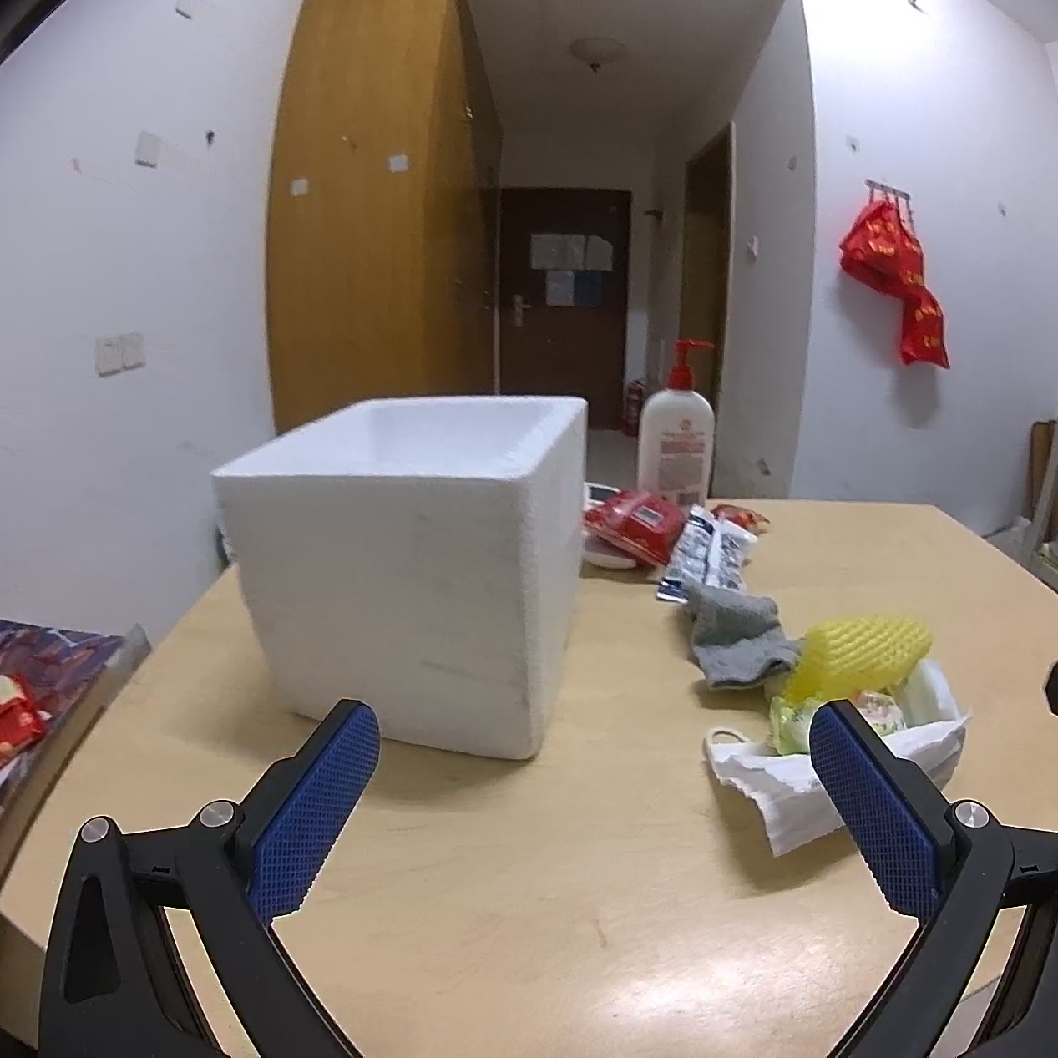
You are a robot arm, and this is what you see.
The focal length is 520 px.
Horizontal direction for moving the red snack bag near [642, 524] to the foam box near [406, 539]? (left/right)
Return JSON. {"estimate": "left"}
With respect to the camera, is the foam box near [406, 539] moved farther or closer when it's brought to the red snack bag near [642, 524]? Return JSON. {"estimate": "farther"}
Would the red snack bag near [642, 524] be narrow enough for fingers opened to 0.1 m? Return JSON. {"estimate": true}
